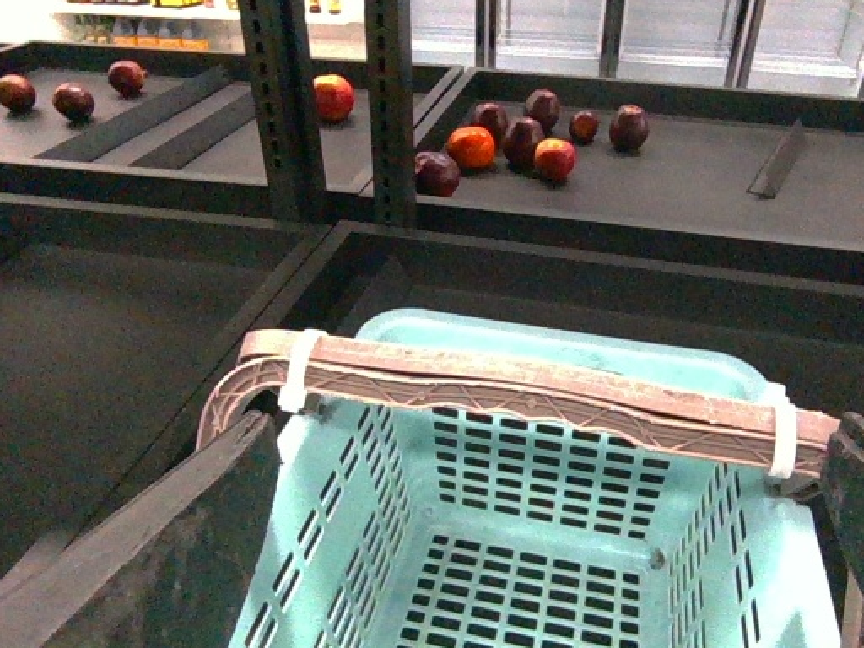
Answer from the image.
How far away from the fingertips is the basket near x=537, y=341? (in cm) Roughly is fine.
39

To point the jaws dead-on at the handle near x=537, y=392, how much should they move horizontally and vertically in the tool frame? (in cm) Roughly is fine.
right by 1, down by 10

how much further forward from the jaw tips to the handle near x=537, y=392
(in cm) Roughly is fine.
14

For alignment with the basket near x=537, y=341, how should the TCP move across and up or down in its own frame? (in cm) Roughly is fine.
right by 3, down by 21

